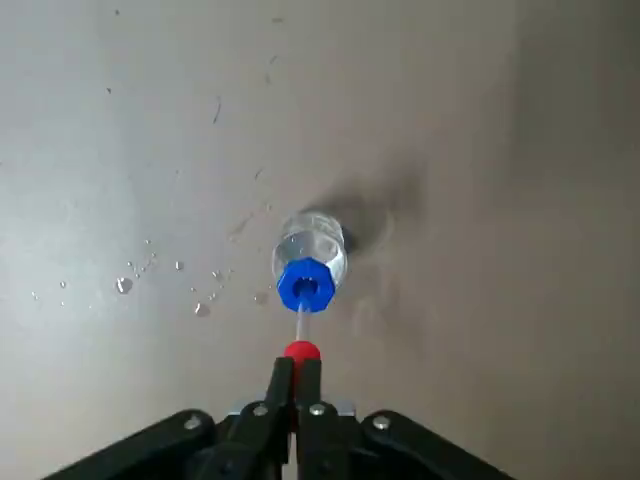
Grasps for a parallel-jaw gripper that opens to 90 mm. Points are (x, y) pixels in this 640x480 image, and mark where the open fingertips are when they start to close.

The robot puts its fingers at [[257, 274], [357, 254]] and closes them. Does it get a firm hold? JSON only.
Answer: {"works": true}

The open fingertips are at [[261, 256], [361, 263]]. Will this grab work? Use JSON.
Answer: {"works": true}

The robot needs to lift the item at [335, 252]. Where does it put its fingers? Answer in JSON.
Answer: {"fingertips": [[265, 264], [355, 270]]}

